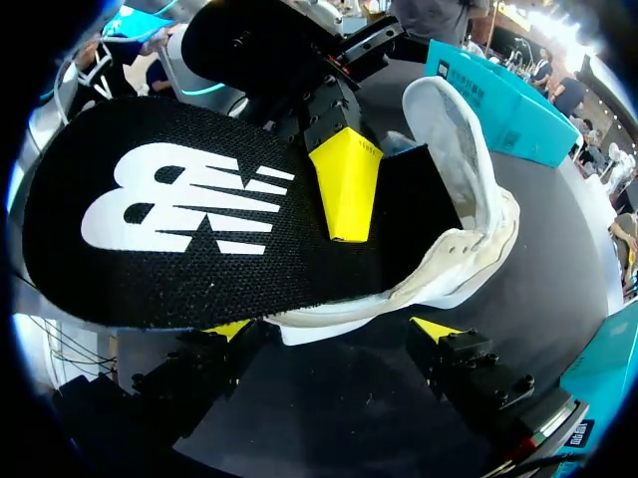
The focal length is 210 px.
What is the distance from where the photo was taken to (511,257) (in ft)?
0.641

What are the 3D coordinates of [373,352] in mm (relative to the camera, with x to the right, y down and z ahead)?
(35, 95, 166)

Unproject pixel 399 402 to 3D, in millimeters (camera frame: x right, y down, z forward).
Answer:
(59, 142, 143)

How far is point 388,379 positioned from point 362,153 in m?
0.178

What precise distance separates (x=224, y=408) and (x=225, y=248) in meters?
0.207

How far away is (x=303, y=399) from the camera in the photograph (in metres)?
0.148

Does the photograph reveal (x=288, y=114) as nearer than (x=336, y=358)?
Yes

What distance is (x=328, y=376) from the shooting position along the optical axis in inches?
6.21

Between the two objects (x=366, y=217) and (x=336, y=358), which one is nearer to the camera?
(x=366, y=217)

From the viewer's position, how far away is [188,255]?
0.116 feet

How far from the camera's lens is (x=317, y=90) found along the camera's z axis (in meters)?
0.080

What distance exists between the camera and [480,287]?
184 millimetres

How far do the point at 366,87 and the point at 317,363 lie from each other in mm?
533

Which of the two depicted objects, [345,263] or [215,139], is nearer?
[215,139]

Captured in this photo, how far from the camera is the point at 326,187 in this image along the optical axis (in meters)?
0.070

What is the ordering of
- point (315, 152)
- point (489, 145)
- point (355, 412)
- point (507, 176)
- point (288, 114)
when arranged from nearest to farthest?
point (315, 152), point (288, 114), point (355, 412), point (507, 176), point (489, 145)

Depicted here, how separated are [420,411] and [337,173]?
0.207 metres

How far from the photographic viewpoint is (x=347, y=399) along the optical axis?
0.484 feet

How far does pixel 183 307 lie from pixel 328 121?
7.5cm

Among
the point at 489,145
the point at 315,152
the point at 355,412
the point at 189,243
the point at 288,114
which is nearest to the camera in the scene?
the point at 189,243

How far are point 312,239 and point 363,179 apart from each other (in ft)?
0.094

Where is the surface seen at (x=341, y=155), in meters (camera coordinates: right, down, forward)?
(0.003, -0.030, 0.067)

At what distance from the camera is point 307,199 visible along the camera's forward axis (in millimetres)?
66
